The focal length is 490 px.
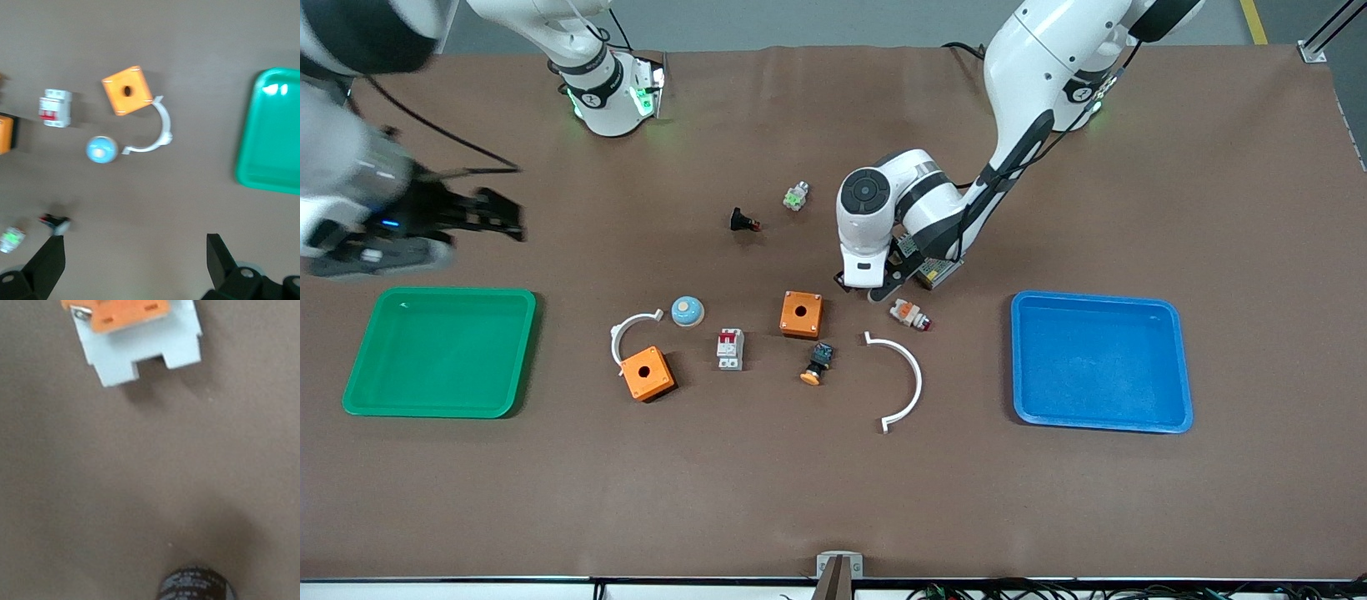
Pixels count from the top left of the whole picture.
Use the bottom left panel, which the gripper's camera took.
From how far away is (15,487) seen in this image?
0.183 m

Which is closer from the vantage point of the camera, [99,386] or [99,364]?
[99,364]

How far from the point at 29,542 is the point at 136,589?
0.142 feet

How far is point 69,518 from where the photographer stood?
0.182 m

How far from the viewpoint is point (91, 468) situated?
178 mm

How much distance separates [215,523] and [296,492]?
0.102 feet

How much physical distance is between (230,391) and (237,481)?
32mm

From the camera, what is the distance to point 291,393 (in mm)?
162

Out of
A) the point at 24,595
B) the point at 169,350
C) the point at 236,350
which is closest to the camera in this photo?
the point at 169,350

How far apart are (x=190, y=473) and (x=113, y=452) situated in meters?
0.028

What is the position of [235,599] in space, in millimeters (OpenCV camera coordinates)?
(32, 55, 176)

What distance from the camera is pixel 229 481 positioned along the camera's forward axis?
17.0 cm

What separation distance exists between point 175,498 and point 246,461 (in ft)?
0.095

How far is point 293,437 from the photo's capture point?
0.539ft

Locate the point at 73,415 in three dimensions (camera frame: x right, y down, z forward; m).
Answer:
(-0.027, -0.012, 0.176)

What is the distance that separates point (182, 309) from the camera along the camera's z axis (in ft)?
0.458

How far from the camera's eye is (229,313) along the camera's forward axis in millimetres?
162

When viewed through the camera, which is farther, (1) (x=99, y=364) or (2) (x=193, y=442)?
(2) (x=193, y=442)

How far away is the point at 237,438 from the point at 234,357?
0.028 metres

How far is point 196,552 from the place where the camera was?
0.176 metres

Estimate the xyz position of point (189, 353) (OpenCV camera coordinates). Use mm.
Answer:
(12, -29, 145)

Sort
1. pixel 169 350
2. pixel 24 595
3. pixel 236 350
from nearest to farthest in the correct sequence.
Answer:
pixel 169 350 < pixel 236 350 < pixel 24 595
